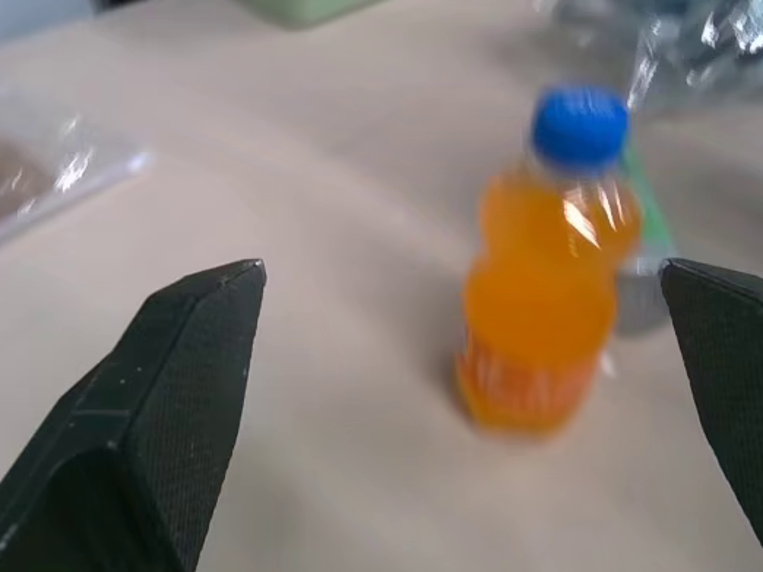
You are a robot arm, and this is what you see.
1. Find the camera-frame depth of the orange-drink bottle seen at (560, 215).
0.162 meters
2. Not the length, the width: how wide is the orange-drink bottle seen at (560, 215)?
0.040 meters
